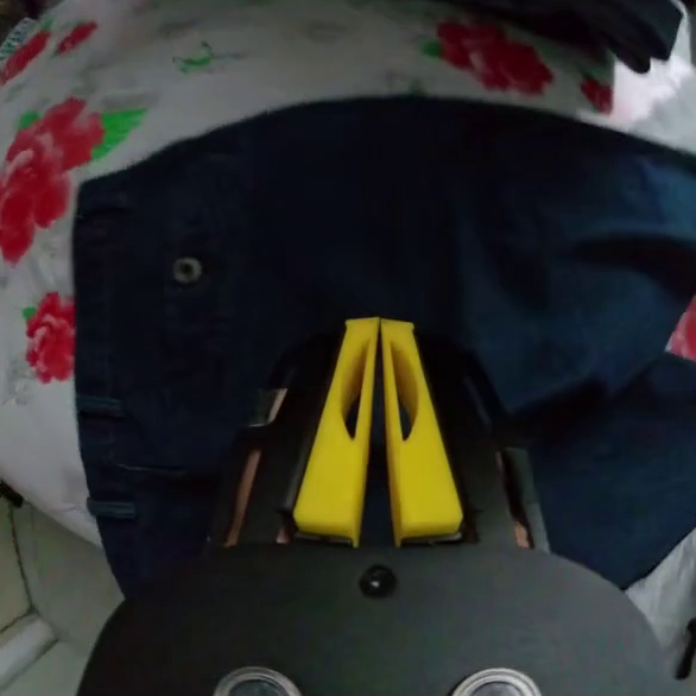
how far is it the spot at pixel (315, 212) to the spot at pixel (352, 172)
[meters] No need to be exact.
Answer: Roughly 0.05 meters
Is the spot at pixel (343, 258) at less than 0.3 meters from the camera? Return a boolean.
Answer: True
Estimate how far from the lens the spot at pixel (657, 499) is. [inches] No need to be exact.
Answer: Roughly 8 inches
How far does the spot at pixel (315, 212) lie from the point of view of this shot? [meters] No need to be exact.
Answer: Roughly 0.24 meters
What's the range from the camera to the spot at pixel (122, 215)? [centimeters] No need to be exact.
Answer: Roughly 23 centimeters
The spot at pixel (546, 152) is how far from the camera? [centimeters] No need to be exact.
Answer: Roughly 25 centimeters
